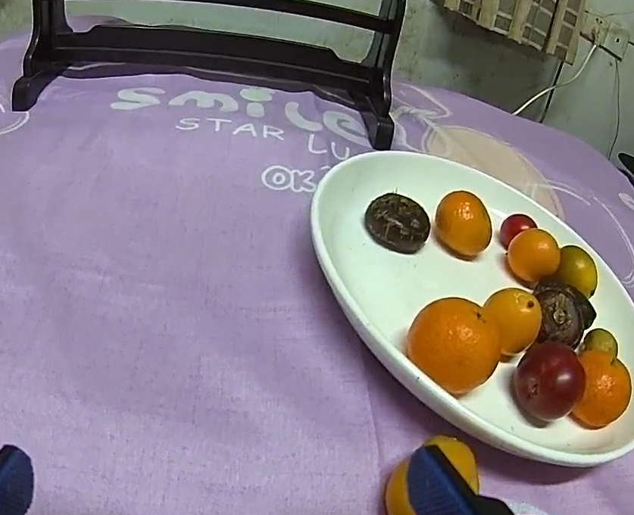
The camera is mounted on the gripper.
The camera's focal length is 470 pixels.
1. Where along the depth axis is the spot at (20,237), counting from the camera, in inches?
9 inches.
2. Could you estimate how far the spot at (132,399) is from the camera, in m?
0.17 metres.
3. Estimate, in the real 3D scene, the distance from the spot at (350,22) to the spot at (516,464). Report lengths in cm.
39 centimetres.
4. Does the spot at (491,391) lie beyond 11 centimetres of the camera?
Yes.
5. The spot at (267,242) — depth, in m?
0.27 metres.
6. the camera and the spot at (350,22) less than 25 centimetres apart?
No.
